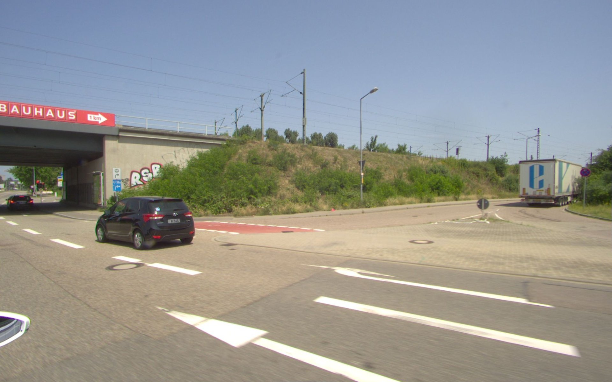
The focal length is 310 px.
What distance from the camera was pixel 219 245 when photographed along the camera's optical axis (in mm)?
10469

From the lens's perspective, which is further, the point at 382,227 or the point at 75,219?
the point at 75,219

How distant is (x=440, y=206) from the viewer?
1088 inches

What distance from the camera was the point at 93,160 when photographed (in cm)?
3027

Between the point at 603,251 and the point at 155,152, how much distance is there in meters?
29.5

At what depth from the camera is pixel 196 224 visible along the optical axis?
9.85 m

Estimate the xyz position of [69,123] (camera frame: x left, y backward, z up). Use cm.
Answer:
(1895, -2507, 568)

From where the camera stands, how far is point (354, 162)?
37.1 m

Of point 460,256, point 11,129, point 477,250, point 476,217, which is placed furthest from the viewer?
point 11,129

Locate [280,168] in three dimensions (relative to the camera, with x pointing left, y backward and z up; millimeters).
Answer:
(2238, -27502, 2411)

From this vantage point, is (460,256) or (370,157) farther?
(370,157)

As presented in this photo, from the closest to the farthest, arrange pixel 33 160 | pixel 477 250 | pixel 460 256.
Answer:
1. pixel 460 256
2. pixel 477 250
3. pixel 33 160

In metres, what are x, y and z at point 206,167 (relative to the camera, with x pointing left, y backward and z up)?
(7.95, -24.89, 2.21)

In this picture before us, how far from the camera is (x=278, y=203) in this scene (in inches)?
881

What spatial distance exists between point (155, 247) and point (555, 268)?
10547 millimetres

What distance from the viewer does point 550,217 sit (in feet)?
63.9

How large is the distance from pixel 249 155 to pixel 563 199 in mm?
28818

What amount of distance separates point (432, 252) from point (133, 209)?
9.20 meters

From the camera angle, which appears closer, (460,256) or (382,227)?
(460,256)

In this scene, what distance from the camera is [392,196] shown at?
1139 inches

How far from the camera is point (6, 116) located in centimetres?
2288

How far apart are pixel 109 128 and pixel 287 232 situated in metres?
20.8

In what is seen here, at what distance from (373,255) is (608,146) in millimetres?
34726
